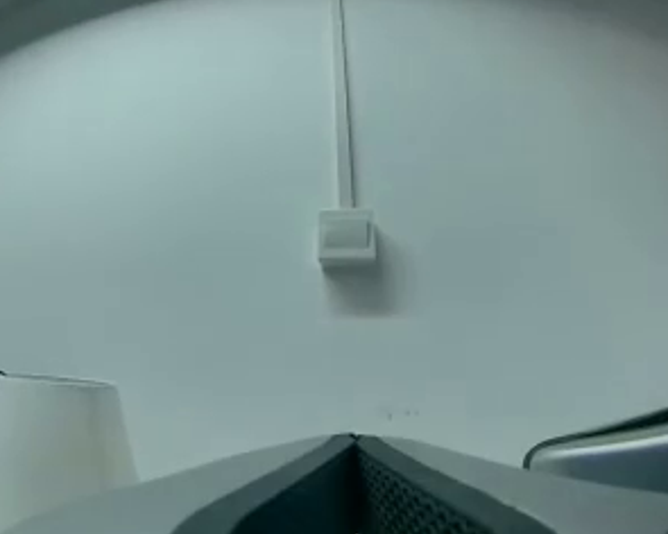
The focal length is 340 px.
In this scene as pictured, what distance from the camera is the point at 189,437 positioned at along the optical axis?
0.470m

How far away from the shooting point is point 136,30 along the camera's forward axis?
0.803m

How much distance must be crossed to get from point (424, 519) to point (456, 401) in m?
0.453

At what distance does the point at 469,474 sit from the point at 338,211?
0.472 meters

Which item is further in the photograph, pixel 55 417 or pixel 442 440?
pixel 442 440

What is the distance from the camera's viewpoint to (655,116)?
2.052 feet

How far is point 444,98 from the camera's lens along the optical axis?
0.646 meters

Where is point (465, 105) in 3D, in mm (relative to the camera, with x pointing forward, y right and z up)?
(638, 267, 337)

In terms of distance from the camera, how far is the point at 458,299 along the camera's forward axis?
514mm

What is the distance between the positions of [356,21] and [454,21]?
9.86 inches

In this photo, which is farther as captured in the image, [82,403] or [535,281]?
[535,281]

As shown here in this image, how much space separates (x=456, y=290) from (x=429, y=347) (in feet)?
0.332

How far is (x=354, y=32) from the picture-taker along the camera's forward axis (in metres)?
0.726

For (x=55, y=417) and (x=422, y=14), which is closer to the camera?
(x=55, y=417)

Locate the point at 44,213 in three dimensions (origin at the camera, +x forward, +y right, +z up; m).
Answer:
(0.619, -0.625, 0.115)

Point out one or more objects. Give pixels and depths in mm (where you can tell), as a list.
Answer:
- white wall (358, 102): 649 mm
- white shade (53, 451)

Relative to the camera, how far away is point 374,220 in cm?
56.4

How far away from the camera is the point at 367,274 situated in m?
0.536
